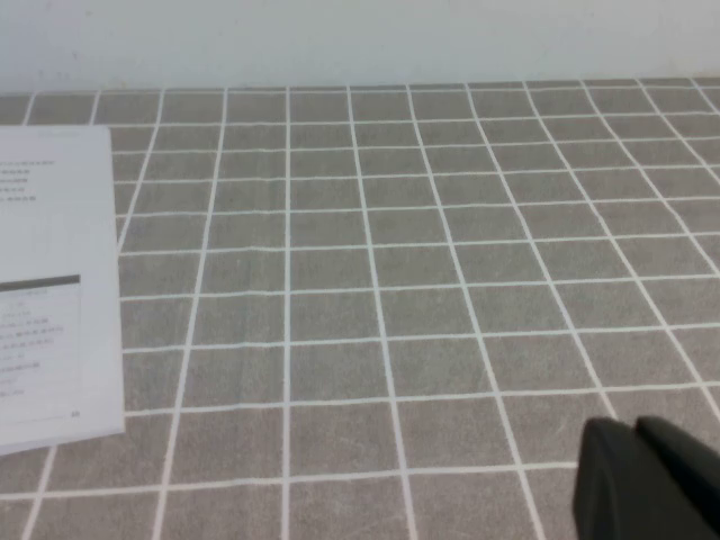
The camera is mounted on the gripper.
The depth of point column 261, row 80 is 0.56m.
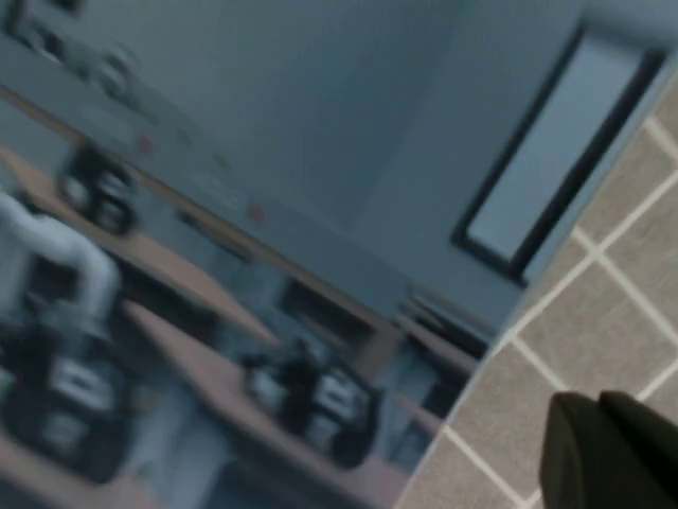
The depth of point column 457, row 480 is 0.24m.
